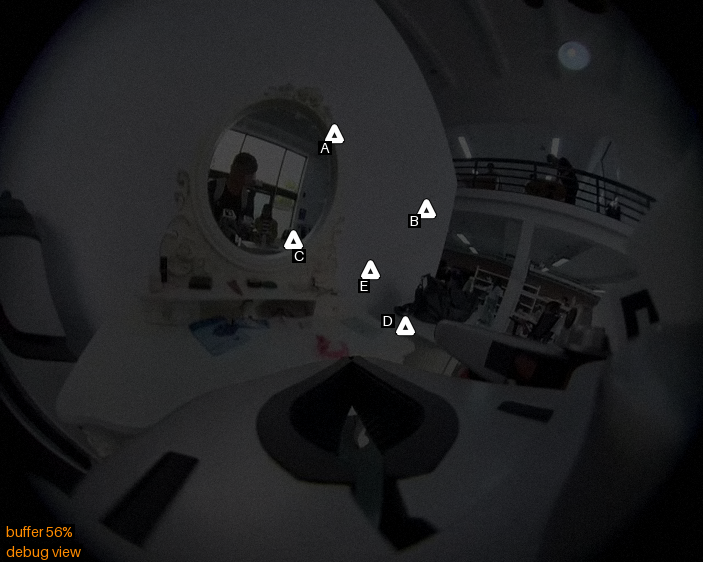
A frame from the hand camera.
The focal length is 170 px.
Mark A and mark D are 92 centimetres apart.
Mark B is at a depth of 114 centimetres.
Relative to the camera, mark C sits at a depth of 61 centimetres.
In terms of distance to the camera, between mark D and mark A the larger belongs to mark D.
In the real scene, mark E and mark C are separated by 47 centimetres, point to point.
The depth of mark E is 93 centimetres.
